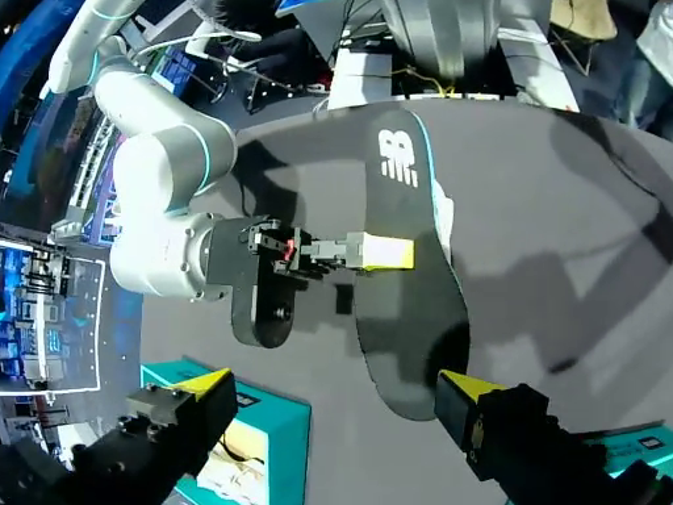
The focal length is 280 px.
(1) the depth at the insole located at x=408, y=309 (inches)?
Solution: ~7.9 inches
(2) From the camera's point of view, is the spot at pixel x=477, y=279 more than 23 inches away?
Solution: No
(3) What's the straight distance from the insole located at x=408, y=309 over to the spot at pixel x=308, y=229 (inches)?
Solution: ~13.8 inches
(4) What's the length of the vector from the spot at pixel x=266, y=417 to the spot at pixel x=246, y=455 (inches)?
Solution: ~9.0 inches
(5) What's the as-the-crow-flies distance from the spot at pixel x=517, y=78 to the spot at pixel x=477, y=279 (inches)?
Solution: ~28.6 inches
